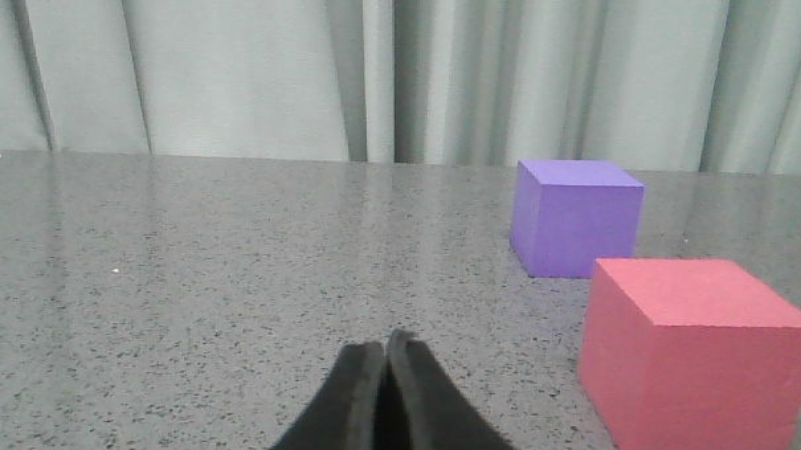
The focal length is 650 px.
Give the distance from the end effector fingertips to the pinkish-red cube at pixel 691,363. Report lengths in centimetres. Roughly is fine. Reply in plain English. I'd put it at 16 centimetres.
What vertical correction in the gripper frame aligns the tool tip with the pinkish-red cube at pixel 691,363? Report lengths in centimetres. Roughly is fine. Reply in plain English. You'd move 5 centimetres down.
